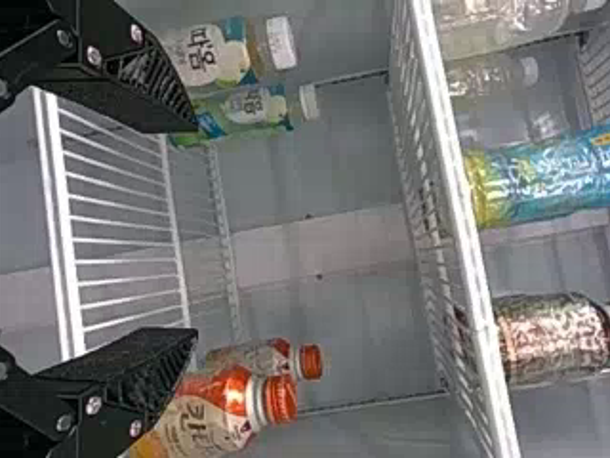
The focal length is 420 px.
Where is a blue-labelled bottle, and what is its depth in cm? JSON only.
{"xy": [549, 178], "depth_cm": 31.0}
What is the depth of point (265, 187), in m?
0.64
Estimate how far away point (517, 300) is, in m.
0.33
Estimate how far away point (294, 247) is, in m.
0.62
